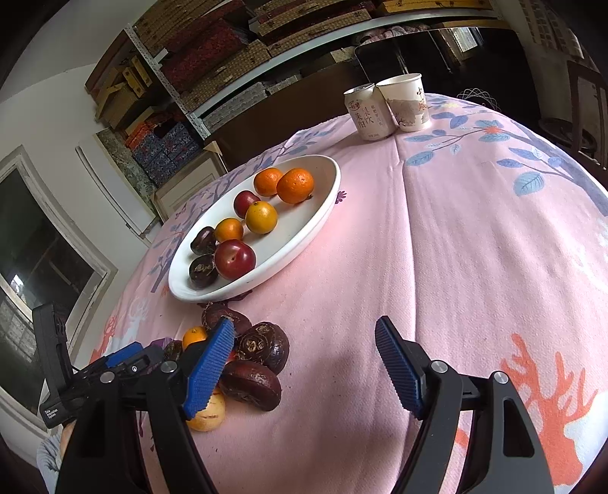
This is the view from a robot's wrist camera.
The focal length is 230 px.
1. Is the yellow fruit at pixel column 208, row 415 further away from the camera than the paper cup at pixel column 406, row 101? Reply YES or NO.
NO
2. Is the surface at column 204, row 208 further away from the camera than the surface at column 171, row 131? Reply YES or NO.
NO
3. Is the surface at column 415, row 313 further away from the camera than the drink can at pixel column 367, row 114? Reply YES or NO.
NO
4. Is the surface at column 447, row 179 further away from the camera than the surface at column 147, row 230? Reply YES or NO.
NO
5. Is the surface at column 493, row 298 further away from the camera than the surface at column 260, row 68? Reply YES or NO.
NO
6. Measure the straight-line distance from the drink can at pixel column 367, row 114 to the yellow fruit at pixel column 208, row 415.
40.3 centimeters
7. Work out how far the paper cup at pixel column 406, row 101 is from the surface at column 204, row 208.
47.9 centimeters
